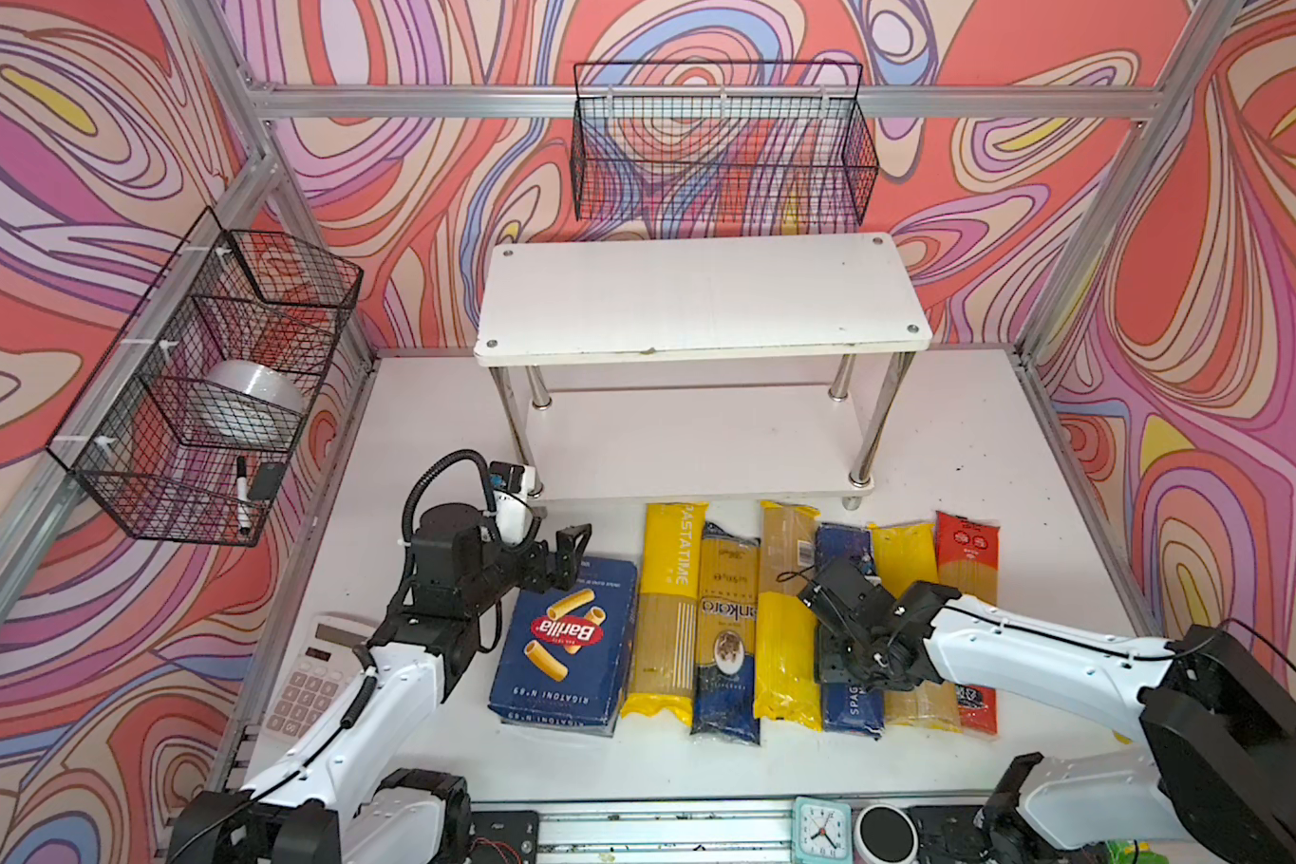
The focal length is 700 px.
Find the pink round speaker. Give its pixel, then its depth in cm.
(885, 837), 71.0 cm
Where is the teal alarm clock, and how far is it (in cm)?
(821, 827), 74.7 cm
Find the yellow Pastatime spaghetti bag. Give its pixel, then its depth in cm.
(666, 622), 89.2 cm
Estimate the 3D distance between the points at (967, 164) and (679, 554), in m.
0.71
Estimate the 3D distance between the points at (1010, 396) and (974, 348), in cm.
12.8
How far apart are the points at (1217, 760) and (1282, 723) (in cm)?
6.7
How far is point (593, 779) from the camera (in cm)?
80.7
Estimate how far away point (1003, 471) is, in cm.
107.6
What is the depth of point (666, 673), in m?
0.85
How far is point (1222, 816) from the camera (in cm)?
43.1
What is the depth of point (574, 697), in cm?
79.1
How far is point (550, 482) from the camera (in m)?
0.98
